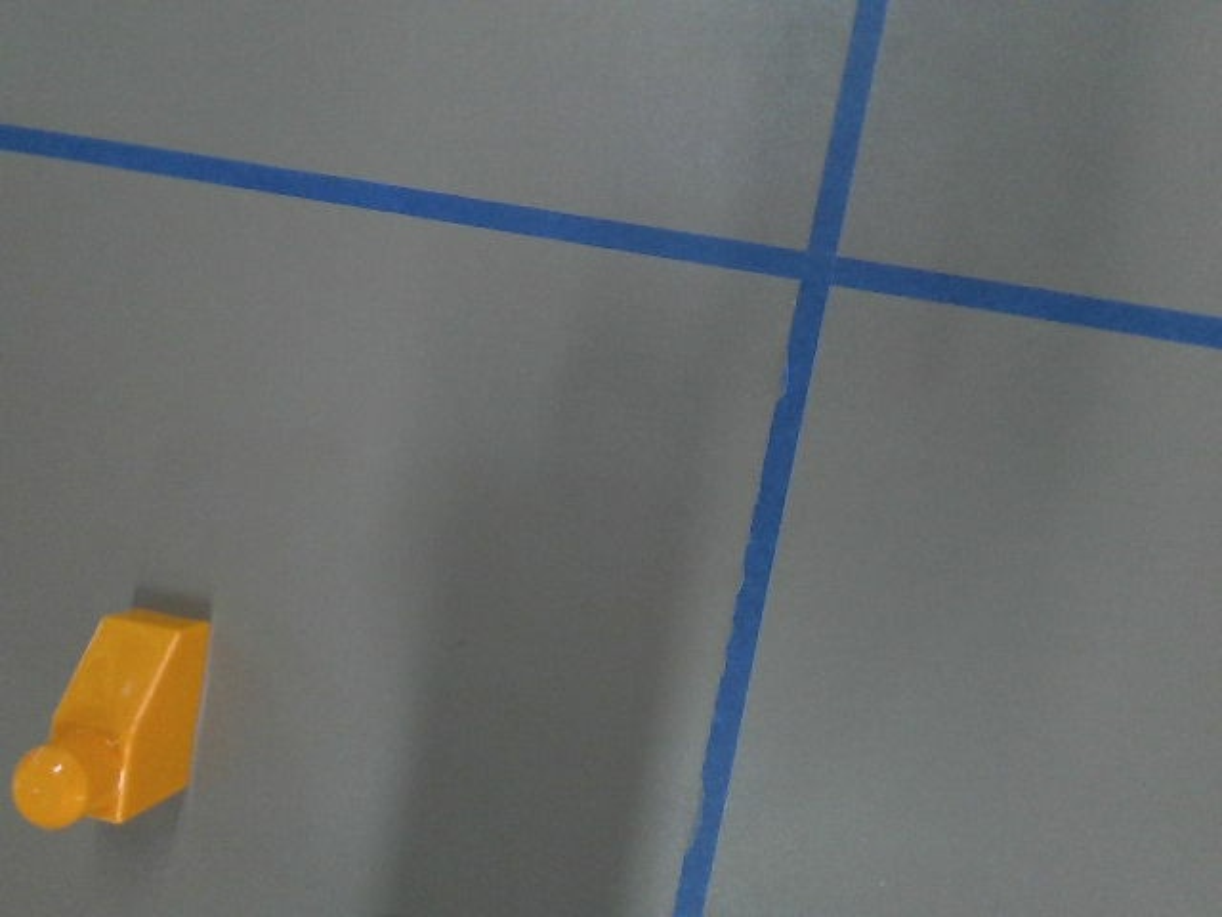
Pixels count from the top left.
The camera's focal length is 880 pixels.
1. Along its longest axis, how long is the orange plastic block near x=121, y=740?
~6.7 centimeters
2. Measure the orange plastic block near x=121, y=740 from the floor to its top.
~5.6 centimeters
